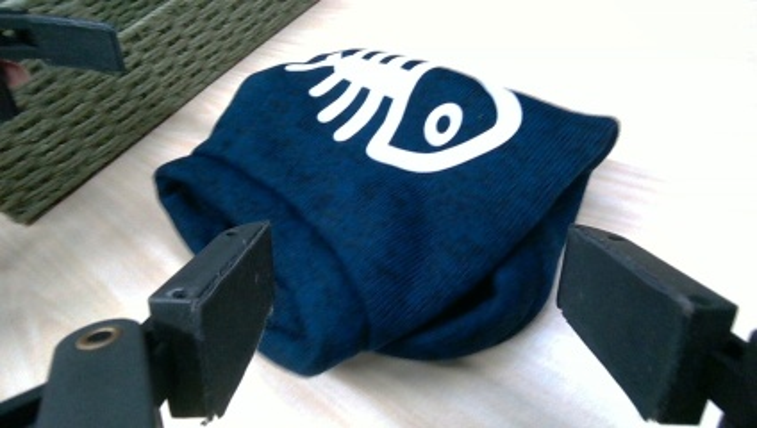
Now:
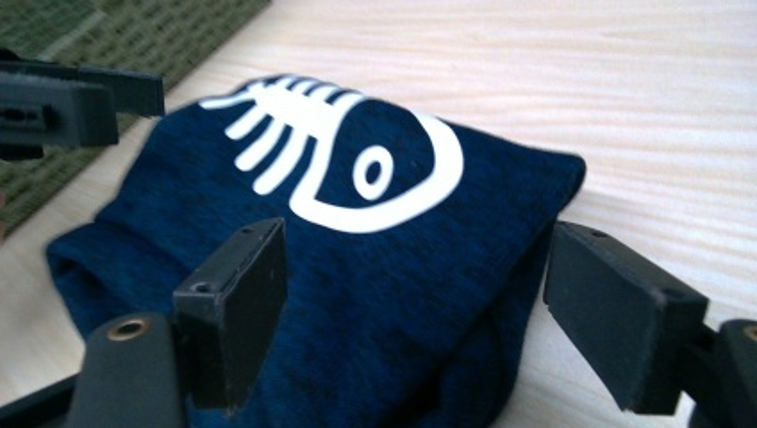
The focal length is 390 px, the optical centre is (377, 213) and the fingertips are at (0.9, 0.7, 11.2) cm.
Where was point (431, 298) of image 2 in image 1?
[491, 214]
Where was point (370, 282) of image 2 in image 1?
[438, 207]
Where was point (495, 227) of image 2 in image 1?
[546, 163]
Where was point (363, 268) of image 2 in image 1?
[431, 197]
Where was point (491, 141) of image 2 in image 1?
[544, 106]
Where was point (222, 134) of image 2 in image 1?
[305, 92]
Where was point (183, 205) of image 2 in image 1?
[273, 145]
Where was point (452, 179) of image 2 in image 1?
[512, 128]
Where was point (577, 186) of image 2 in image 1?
[613, 140]
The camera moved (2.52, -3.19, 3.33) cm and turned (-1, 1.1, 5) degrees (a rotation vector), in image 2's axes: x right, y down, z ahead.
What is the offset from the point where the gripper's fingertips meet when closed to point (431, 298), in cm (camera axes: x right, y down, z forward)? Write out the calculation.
Match in image 1: (491, 214)
Lens distortion: small
Without the rotation = (491, 214) rotated by (1, -1.1, -5) degrees = (482, 198)
Parallax in y = 198 − 298 = -100 px
Pixels from centre = 198 − 213 = -15 px
Depth = (focal length × move down − pixels from centre × move ahead) / parallax = (390 × (-3.19) − (-15) × 3.33) / (-100) = (-1244.1 − (-49.95)) / (-100) = -1194.15 / (-100) = 11.9 cm
Right of the camera = (x − centre x) × depth / focal length = (431 − 377) × 11.9 / 390 = 1.6 cm
Down from the camera = (y − centre y) × depth / focal length = (298 − 213) × 11.9 / 390 = 2.6 cm
From the fingertips = (right, down, depth) − fingertips = (1.6, 2.6, 11.9) − (0.9, 0.7, 11.2) = (0.7, 1.9, 0.7) cm
Between the fingers? no
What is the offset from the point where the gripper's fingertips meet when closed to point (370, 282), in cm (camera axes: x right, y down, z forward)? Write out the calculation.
Match in image 1: (438, 207)
Lens distortion: small
Without the rotation = (438, 207) rotated by (1, -1.1, -5) degrees = (429, 195)
Parallax in y = 195 − 282 = -87 px
Pixels from centre = 195 − 213 = -18 px
Depth = (focal length × move down − pixels from centre × move ahead) / parallax = (390 × (-3.19) − (-18) × 3.33) / (-87) = (-1244.1 − (-59.94)) / (-87) = -1184.16 / (-87) = 13.6 cm
Right of the camera = (x − centre x) × depth / focal length = (370 − 377) × 13.6 / 390 = -0.2 cm
Down from the camera = (y − centre y) × depth / focal length = (282 − 213) × 13.6 / 390 = 2.4 cm
From the fingertips = (right, down, depth) − fingertips = (-0.2, 2.4, 13.6) − (0.9, 0.7, 11.2) = (-1.1, 1.7, 2.4) cm
Between the fingers? no
